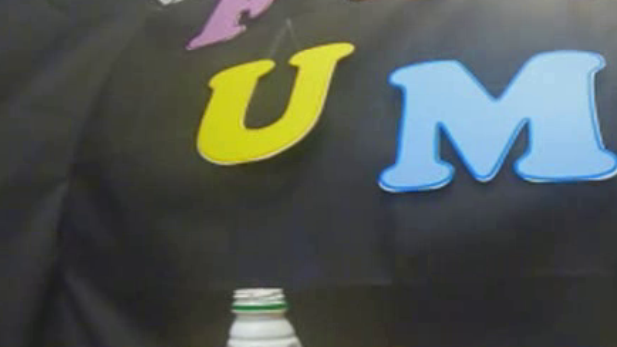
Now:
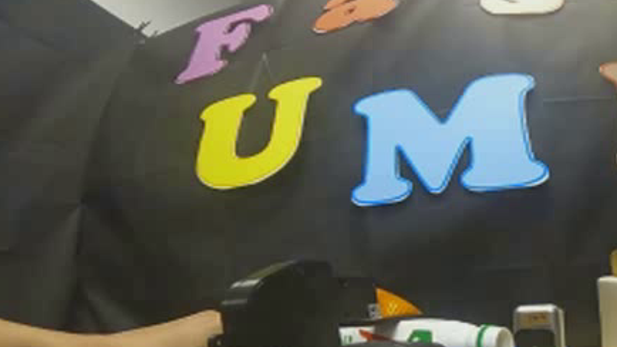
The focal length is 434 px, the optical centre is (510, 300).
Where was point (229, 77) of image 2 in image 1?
[246, 43]
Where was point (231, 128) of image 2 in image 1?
[242, 96]
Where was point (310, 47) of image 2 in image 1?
[343, 13]
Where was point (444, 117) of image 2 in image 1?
[497, 94]
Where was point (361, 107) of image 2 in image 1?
[398, 78]
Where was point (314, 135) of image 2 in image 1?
[339, 107]
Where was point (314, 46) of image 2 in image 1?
[348, 12]
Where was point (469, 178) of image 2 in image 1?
[525, 166]
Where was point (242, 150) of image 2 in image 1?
[252, 120]
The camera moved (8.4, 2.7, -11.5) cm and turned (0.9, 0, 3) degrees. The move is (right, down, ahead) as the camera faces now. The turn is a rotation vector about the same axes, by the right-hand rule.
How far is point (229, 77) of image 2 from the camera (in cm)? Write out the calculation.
Match in image 1: (246, 43)
Lens distortion: too large to triangulate
Estimated depth ≈ 72.8 cm
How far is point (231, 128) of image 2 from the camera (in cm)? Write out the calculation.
Match in image 1: (242, 96)
Lens distortion: too large to triangulate
Estimated depth ≈ 71.9 cm
